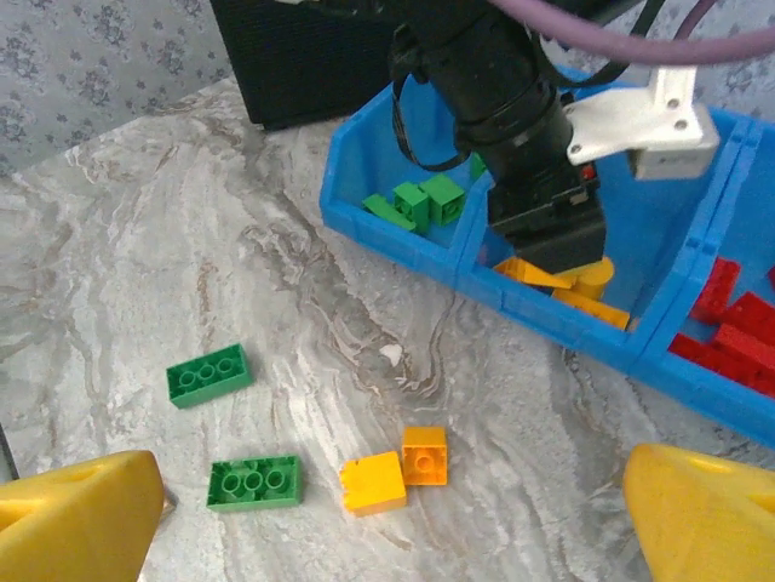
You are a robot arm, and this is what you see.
Is the green brick at (268, 481) to the left of the robot's fingers? True or false?
true
Relative to the orange-yellow brick at (424, 451), is the gripper positioned on the left or the right in this image?
left
Say left or right: where is the gripper relative to the yellow brick at (372, 481) in the picture?
right
Which vertical direction in image space increases the gripper's clearance from the green brick at (268, 481)?
up
down or up in the image to bring the gripper closer to the yellow brick at (372, 481)?
down
